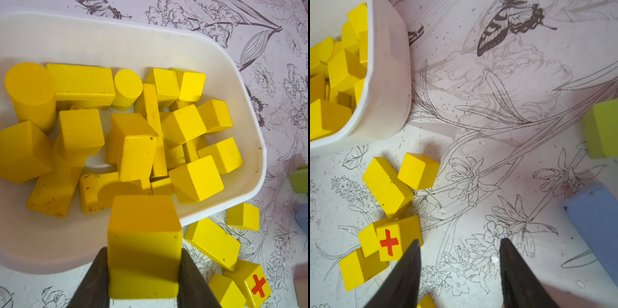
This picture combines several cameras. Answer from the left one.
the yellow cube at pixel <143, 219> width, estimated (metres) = 0.03
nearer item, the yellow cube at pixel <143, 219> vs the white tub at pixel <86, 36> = yellow cube
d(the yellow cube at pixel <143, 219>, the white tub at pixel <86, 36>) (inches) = 6
